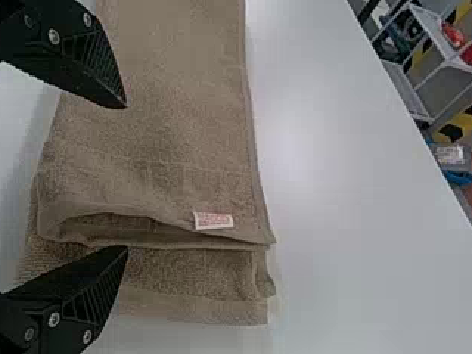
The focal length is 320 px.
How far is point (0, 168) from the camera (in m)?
0.223
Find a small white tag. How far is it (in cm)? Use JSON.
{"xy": [210, 221], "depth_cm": 24.7}
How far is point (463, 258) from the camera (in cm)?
35.5
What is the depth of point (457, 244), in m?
0.365
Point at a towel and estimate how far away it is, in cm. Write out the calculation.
Location: (146, 164)
Edges: (40, 162), (255, 162)
Apparent size = 255 − 40 = 215 px
Actual size ≈ 17.1 cm
Depth = focal length × actual size ÷ apparent size = 320 × 17.1 ÷ 215 = 25.5 cm
